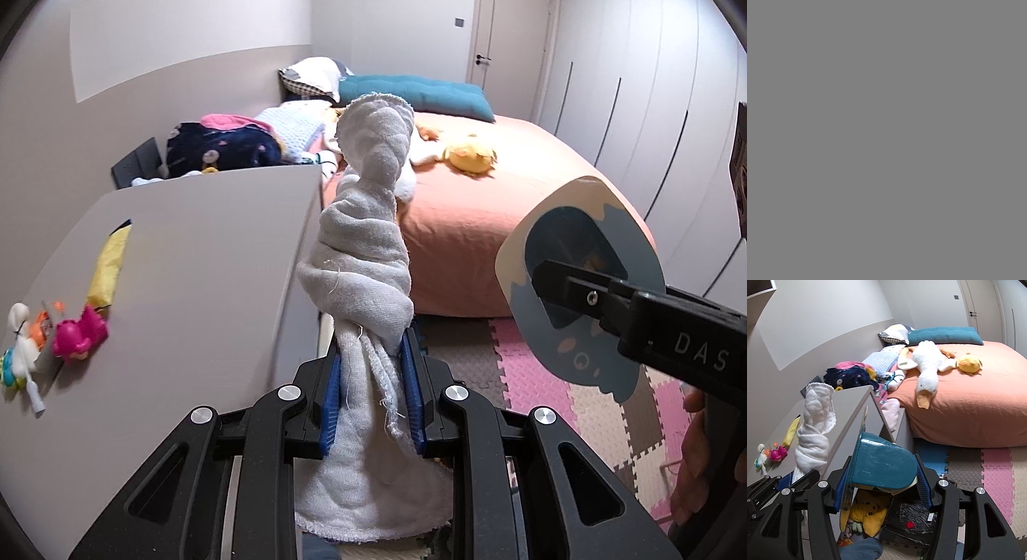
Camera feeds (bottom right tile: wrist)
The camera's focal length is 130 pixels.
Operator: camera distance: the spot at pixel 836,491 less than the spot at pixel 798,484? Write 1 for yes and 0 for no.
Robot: 1
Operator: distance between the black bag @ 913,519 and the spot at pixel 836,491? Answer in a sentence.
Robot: distance from the black bag @ 913,519 to the spot at pixel 836,491 is roughly 83.1 centimetres
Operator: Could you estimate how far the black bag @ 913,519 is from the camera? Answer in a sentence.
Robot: Seen from the camera, the black bag @ 913,519 lies at a depth of 64.0 centimetres.
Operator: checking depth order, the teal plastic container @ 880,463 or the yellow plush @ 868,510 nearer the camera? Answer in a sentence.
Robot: Out of the teal plastic container @ 880,463 and the yellow plush @ 868,510, closest to the camera is the teal plastic container.
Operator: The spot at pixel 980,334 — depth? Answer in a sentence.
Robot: The spot at pixel 980,334 lies at roughly 182.0 centimetres from the camera.
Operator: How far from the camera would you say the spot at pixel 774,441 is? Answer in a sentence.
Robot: As far as I can tell, the spot at pixel 774,441 is 40.8 centimetres from the camera.
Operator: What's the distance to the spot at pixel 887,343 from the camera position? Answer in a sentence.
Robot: Looking through the camera, the spot at pixel 887,343 is about 172.5 centimetres away.
